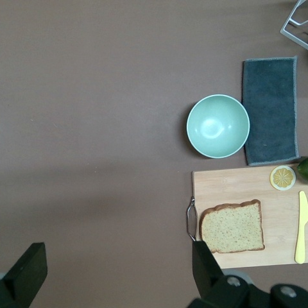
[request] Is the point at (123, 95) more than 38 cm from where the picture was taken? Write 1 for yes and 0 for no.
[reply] 1
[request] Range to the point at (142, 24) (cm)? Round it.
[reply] Maybe 55 cm.
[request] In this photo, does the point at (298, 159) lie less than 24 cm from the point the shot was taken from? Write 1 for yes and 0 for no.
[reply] 0
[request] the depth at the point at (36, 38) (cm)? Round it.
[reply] I'd estimate 54 cm.
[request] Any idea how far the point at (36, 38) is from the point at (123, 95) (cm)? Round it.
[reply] approx 23 cm
